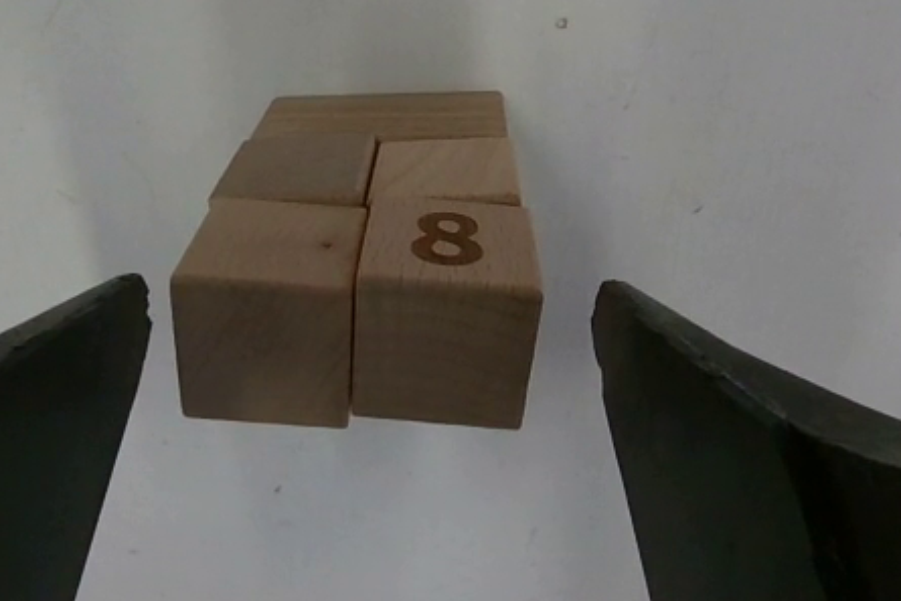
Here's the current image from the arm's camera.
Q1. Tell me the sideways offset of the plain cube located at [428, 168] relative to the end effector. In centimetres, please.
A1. 1.2 cm right

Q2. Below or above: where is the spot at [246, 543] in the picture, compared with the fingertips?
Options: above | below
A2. below

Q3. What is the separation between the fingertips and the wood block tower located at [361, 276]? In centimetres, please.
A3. 2.2 cm

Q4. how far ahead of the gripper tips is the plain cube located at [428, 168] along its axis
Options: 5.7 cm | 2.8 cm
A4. 2.8 cm

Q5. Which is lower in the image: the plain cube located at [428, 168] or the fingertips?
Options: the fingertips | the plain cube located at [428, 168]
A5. the fingertips

